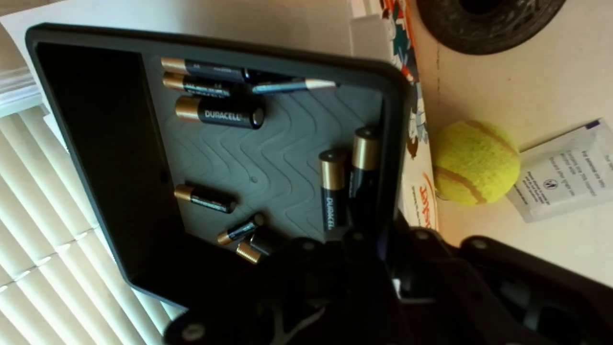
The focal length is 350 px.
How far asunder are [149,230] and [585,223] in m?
0.326

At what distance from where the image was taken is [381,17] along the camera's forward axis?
6.41 inches

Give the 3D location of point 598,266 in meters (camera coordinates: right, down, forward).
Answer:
(0.237, 0.075, 0.288)

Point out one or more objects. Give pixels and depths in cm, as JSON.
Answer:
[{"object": "tennis ball", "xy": [476, 161], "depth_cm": 23.3}, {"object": "black plastic bin", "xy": [215, 50], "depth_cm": 12.1}, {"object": "printed packet", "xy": [565, 173], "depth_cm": 26.2}]

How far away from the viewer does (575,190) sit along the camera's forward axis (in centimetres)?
26.5

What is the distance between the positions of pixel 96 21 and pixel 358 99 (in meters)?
0.192

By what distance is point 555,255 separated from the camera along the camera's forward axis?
29.9 cm

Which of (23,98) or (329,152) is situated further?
(23,98)

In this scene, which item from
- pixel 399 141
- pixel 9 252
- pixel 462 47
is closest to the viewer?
pixel 399 141

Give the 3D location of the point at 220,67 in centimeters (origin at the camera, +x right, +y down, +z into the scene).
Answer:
(-4.1, -4.9, 16.1)

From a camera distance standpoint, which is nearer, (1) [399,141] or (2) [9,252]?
(1) [399,141]

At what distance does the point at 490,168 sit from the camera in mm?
232

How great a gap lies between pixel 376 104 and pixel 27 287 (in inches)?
13.83

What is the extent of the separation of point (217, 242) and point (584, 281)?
0.212 metres

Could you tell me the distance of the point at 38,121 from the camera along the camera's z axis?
1.055ft

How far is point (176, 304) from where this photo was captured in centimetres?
22.7

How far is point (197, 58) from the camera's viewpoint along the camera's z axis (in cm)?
12.6

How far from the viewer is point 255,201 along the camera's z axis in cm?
21.5
